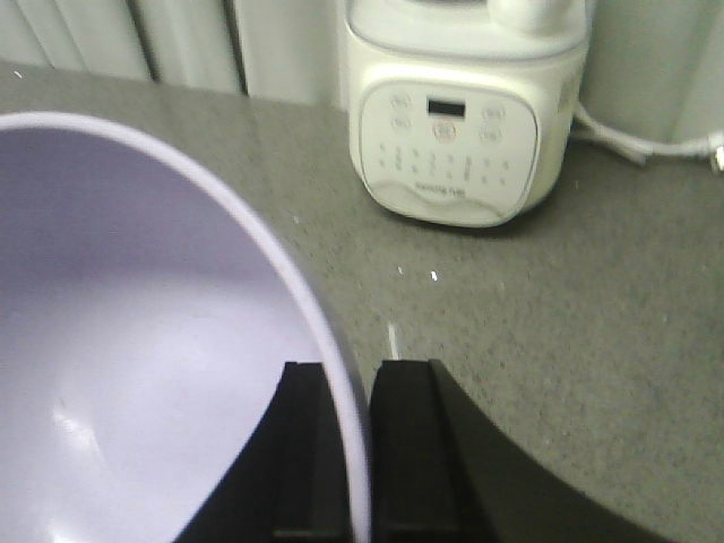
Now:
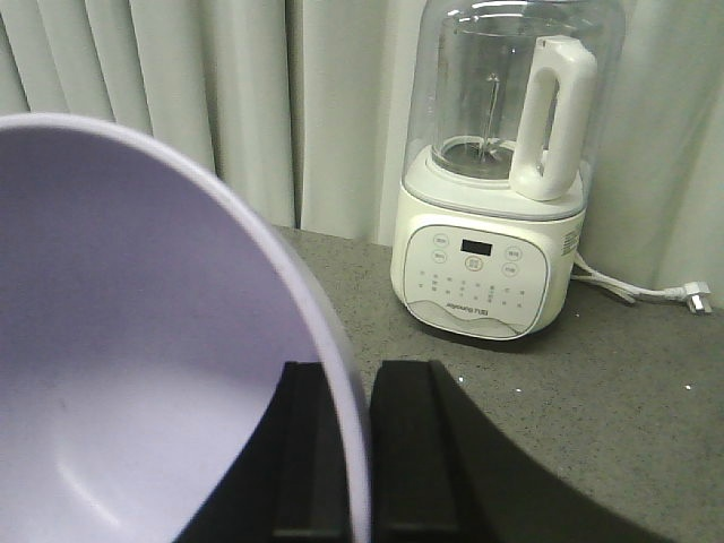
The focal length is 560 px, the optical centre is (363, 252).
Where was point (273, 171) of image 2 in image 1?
[201, 18]
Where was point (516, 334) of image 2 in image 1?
[500, 218]
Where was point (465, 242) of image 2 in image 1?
[432, 102]
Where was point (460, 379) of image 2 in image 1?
[433, 275]
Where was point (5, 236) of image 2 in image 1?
out of view
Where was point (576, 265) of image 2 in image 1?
[576, 119]
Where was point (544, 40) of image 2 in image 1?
out of view
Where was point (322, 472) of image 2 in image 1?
on the gripper
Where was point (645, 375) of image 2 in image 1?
[654, 256]
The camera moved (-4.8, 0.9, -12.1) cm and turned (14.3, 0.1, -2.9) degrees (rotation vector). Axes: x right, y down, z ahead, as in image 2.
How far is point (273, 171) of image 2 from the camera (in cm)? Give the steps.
Same point in image 1: (201, 18)
Lens distortion: small
With the camera's turn undone = (201, 18) rotated by (-14.3, -0.1, 2.9) degrees = (219, 162)
Parallax in x = 219 - 273 = -54 px
Pixels from centre = 219 - 363 = -144 px
Depth = (focal length · move right - pixels from centre · move ahead) / parallax = (560 · (-4.8) - (-144) · (-12.1)) / (-54) = (-2688 - 1742.4) / (-54) = -4430.4 / (-54) = 82.0 cm
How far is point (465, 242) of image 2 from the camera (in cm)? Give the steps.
Same point in image 1: (432, 102)
Lens distortion: small
With the camera's turn undone = (432, 102) rotated by (-14.3, -0.1, 2.9) degrees = (433, 249)
Parallax in x = 433 - 465 = -32 px
Pixels from centre = 433 - 363 = 70 px
Depth = (focal length · move right - pixels from centre · move ahead) / parallax = (560 · (-4.8) - 70 · (-12.1)) / (-32) = (-2688 - (-847)) / (-32) = -1841 / (-32) = 57.5 cm
